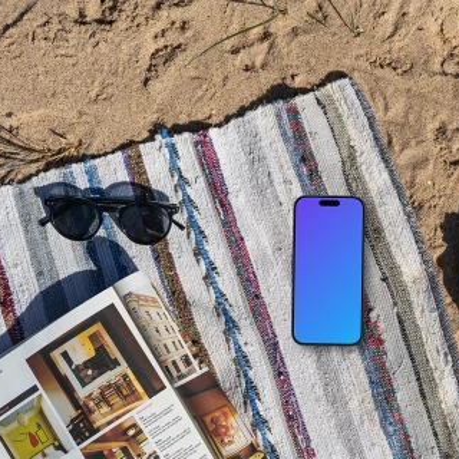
(1) Say the depth of the surface at 403,344.
Solution: I'd estimate 889mm.
(2) Estimate the distance from the camera to the sunglasses frame at 109,210.
Solution: The depth is 892mm.
(3) Distance of the surface at 413,322 from the lens?
Solution: Its depth is about 890mm.
(4) How long would a straight line from the surface at 353,329 to the sunglasses frame at 109,210 be?
Solution: It comes to 275mm.
